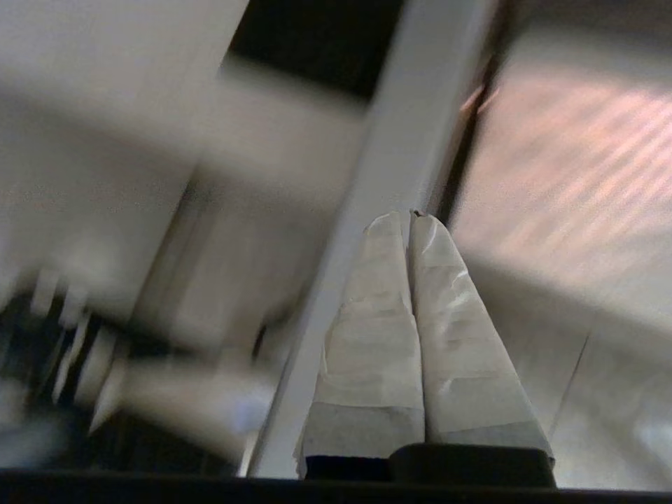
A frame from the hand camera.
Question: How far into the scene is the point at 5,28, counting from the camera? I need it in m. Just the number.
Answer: 0.62

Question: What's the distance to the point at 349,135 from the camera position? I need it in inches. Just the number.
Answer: 18

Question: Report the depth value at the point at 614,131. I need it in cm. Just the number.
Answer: 42

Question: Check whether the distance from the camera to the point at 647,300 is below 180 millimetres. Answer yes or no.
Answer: No

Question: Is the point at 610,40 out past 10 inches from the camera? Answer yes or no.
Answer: Yes

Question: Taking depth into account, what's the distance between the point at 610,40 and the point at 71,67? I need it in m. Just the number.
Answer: 0.62

